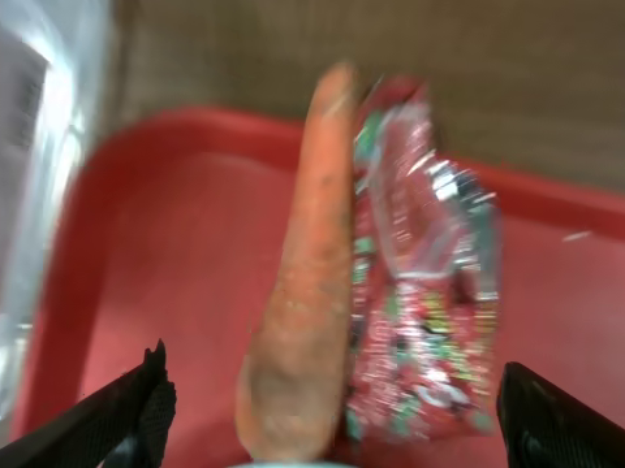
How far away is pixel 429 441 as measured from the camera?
0.165 metres

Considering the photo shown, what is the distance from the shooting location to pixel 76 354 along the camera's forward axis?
6.45 inches

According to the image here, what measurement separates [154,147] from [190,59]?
4.0 cm

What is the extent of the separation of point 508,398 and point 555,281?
101mm

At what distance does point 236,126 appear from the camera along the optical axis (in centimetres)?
15.9

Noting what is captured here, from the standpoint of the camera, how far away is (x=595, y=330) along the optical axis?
0.168 m

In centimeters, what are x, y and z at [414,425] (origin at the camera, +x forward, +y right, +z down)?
(16.3, 4.0, 7.5)

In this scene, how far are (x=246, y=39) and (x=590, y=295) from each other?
0.177 metres

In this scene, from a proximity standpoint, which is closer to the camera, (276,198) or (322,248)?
(322,248)

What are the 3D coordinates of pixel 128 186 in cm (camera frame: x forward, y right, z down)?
(16.6, -7.1, -1.8)

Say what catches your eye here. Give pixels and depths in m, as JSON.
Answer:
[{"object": "carrot", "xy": [302, 260], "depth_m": 0.135}]

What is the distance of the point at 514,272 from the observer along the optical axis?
0.551 feet

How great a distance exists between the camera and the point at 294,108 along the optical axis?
172 mm

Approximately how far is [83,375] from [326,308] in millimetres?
101

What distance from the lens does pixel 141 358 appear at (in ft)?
0.544

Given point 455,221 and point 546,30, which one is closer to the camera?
point 455,221

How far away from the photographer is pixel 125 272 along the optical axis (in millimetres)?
167
